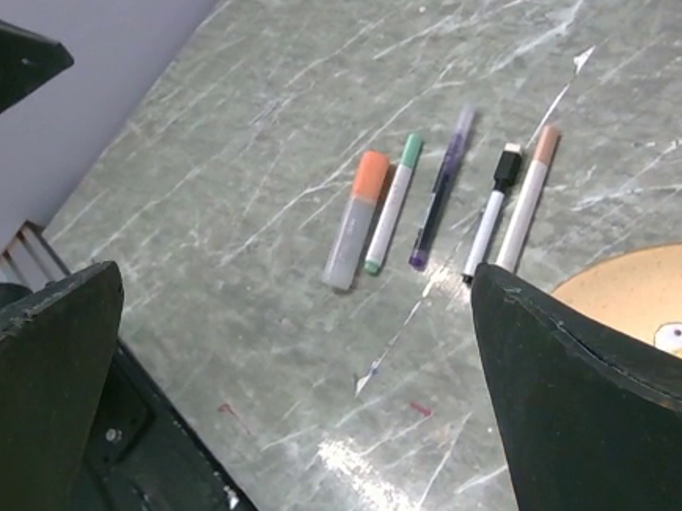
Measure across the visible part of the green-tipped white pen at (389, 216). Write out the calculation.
Real size ≈ 12.3 cm
Edge pixels: (370, 272), (417, 135)
Apparent size = √((417 − 370)² + (272 − 135)²) = 145 px
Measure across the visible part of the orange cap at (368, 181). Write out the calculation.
Real size ≈ 4.1 cm
Edge pixels: (363, 199), (378, 152)
Apparent size = √((378 − 363)² + (199 − 152)²) = 49 px
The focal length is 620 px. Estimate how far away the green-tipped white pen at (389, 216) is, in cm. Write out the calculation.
Depth = focal length × real size / apparent size = 620 × 12.3 / 145 = 52.6 cm
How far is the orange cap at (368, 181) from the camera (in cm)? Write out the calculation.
Depth = focal length × real size / apparent size = 620 × 4.1 / 49 = 51.9 cm
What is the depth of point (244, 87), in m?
0.69
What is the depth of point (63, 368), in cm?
11.7
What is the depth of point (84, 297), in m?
0.13
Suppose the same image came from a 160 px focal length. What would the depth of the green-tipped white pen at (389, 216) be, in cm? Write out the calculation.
Depth = focal length × real size / apparent size = 160 × 12.3 / 145 = 13.6 cm
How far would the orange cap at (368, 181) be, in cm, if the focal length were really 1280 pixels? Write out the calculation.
Depth = focal length × real size / apparent size = 1280 × 4.1 / 49 = 107.1 cm
